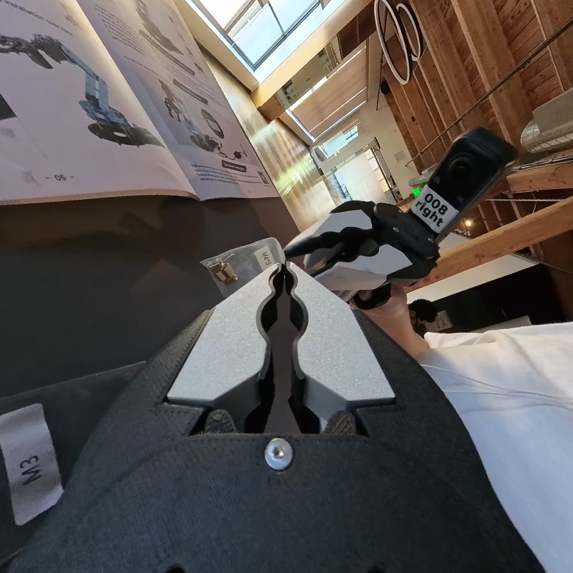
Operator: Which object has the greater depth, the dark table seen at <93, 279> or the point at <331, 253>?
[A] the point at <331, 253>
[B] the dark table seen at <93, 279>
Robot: A
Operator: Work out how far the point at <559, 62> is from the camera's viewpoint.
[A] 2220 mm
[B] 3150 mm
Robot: A
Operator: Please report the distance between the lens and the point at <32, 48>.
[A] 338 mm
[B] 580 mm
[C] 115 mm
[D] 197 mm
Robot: C
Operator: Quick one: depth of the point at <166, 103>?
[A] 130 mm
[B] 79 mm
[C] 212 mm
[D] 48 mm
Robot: C
